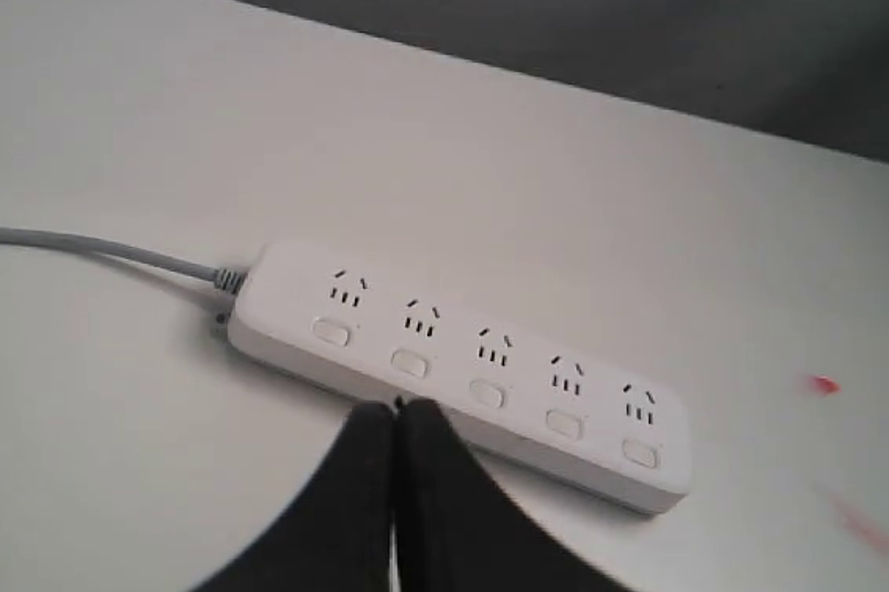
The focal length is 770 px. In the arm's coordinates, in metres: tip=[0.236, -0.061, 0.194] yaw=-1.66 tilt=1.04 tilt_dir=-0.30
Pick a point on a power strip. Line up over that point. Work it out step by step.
Power strip: at (346, 325)
Spot straight below the gripper: below the picture
Offset right in the picture ≈ 0.046 m
Offset up in the picture ≈ 0.163 m
Picture right, in the arm's axes = (cos(yaw), sin(yaw)) = (cos(-1.66), sin(-1.66)) = (-0.089, -0.996)
Picture up, in the arm's axes = (-sin(yaw), cos(yaw)) = (0.996, -0.089)
Move = offset right × picture right + offset up × picture up = 0.046 × (-0.089, -0.996) + 0.163 × (0.996, -0.089) = (0.158, -0.060) m
Target = tip + move = (0.236, -0.061) + (0.158, -0.060) = (0.394, -0.121) m
Length of the move = √(0.158² + (-0.060)²) = 0.169 m
Already lined up (within 0.02 m)? 0.169 ≥ 0.02, so no
